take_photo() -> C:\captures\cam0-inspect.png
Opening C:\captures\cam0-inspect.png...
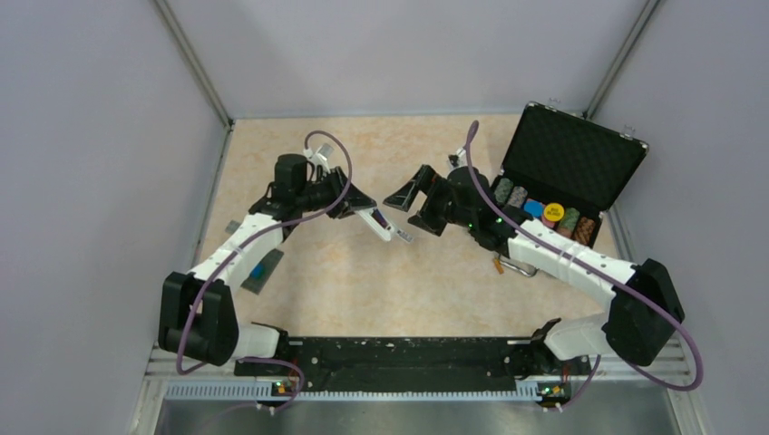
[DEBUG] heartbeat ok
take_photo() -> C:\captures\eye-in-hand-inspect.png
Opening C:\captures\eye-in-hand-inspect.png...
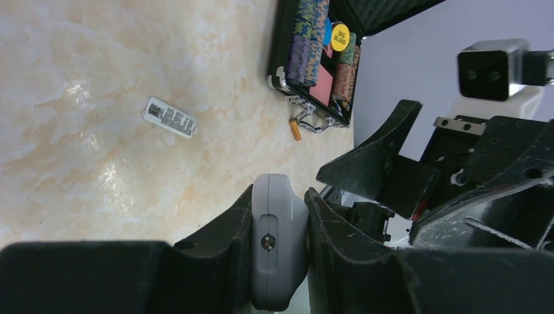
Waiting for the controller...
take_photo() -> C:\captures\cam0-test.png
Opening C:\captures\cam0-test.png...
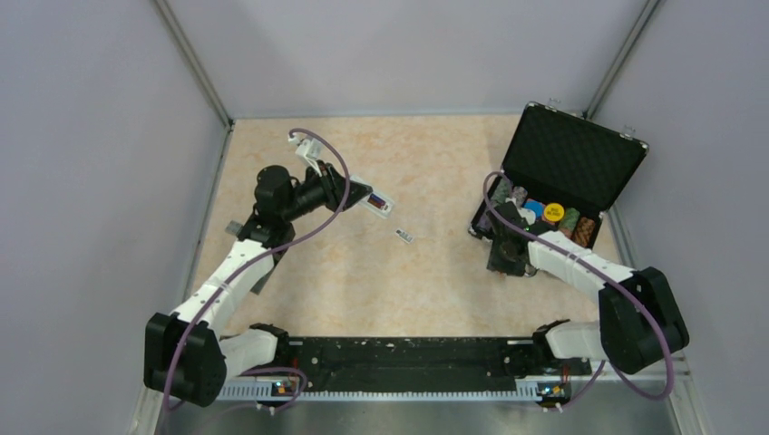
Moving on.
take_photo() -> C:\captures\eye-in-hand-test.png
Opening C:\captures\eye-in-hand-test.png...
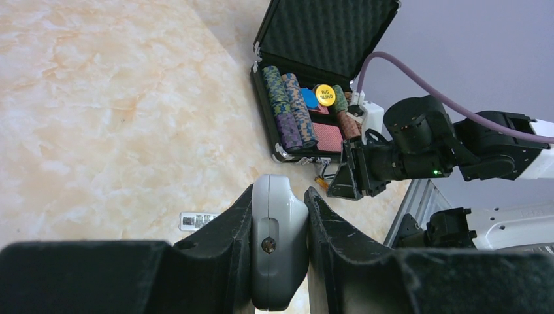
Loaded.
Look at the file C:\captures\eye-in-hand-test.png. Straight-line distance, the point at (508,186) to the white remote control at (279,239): 860mm.
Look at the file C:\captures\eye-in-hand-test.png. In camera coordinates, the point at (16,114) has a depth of 308mm.
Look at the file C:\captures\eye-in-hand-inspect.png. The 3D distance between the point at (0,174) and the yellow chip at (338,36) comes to 533mm.
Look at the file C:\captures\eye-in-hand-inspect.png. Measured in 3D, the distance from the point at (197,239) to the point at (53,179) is 203mm.
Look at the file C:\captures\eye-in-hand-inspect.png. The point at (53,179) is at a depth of 215mm.
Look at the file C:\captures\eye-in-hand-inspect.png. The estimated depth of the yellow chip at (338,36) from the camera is 552mm.
